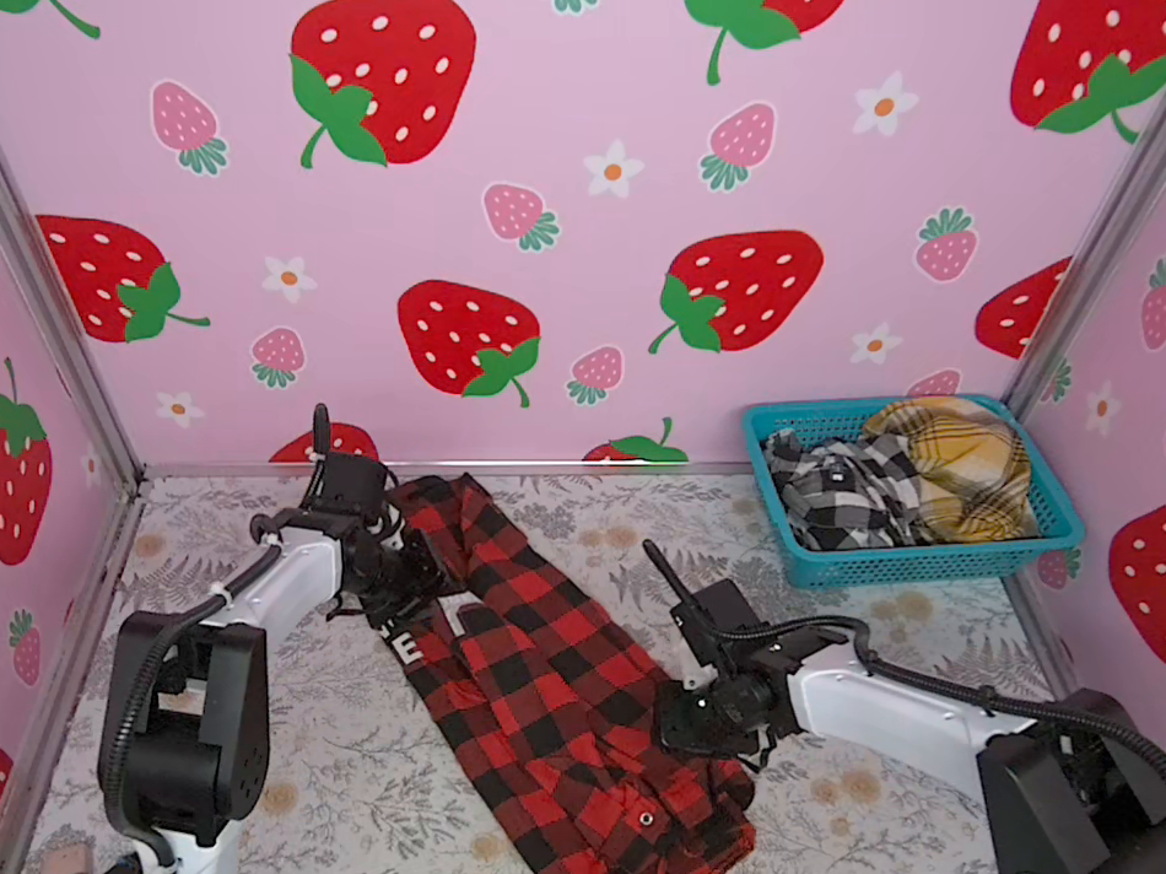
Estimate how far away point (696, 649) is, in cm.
80.2
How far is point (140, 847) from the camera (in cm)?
58.2
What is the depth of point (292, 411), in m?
1.184
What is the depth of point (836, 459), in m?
1.133
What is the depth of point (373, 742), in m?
0.979
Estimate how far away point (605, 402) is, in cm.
119.8
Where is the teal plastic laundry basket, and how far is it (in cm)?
(863, 489), 108.6 cm
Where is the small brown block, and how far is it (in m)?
(65, 869), 0.864 m
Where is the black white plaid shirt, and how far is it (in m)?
(838, 494), 1.071 m
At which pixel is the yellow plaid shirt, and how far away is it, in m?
(972, 470), 1.088 m
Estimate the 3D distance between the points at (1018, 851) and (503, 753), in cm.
54.8
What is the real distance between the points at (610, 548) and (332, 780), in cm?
45.0
